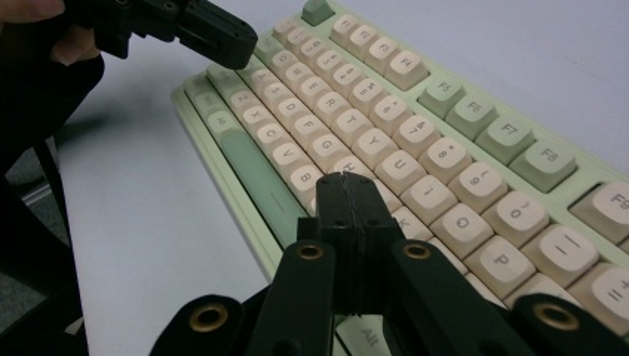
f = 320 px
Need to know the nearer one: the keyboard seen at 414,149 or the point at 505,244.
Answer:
The point at 505,244.
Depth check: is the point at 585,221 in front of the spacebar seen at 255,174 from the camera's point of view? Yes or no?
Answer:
Yes.
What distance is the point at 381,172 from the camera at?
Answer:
14.9 centimeters.
